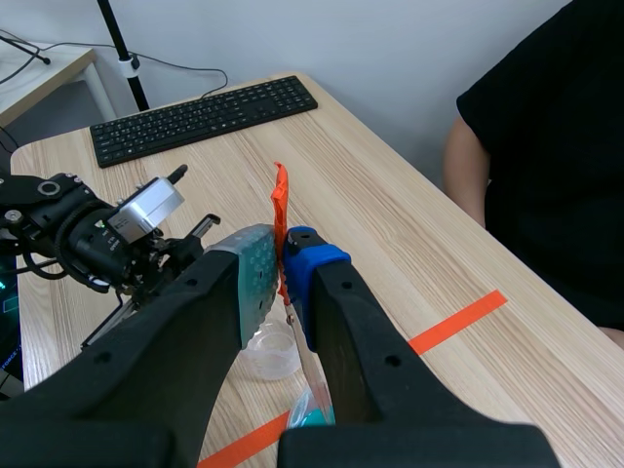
Now determine: the spot at pixel (x=115, y=233) or the spot at pixel (x=143, y=331), which is farther from the camera? Tell me briefly. -> The spot at pixel (x=115, y=233) lies farther out.
Locate a black keyboard and estimate the distance from the camera (cm). It may not be in the frame, in which case answer "skip". -> (x=205, y=116), 72.7 cm
